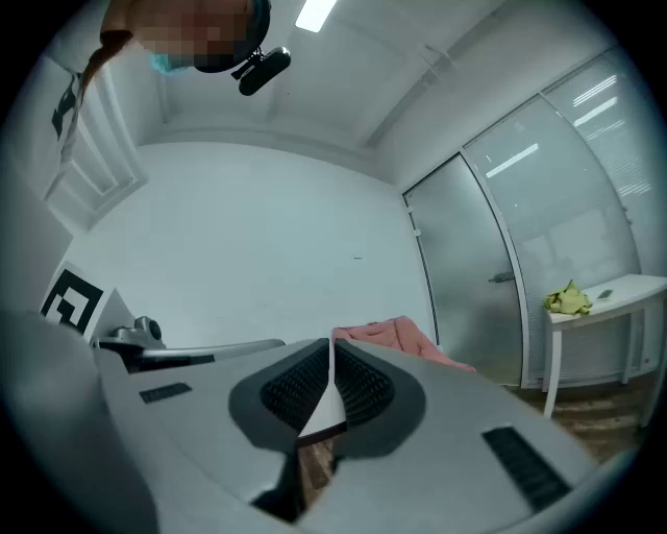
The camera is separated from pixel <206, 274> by 813 millimeters.
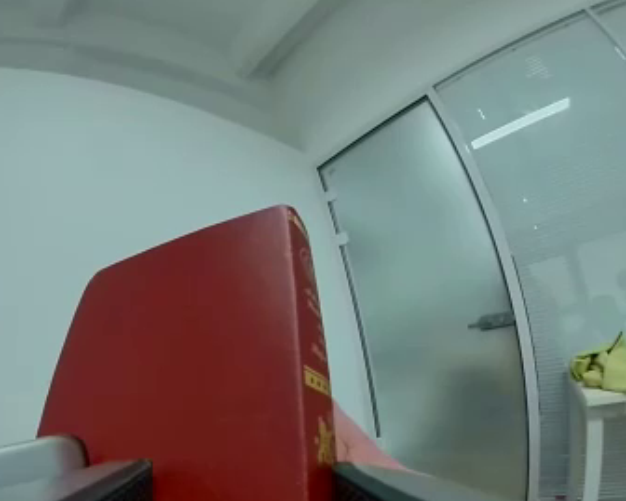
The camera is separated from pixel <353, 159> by 2024 millimeters.
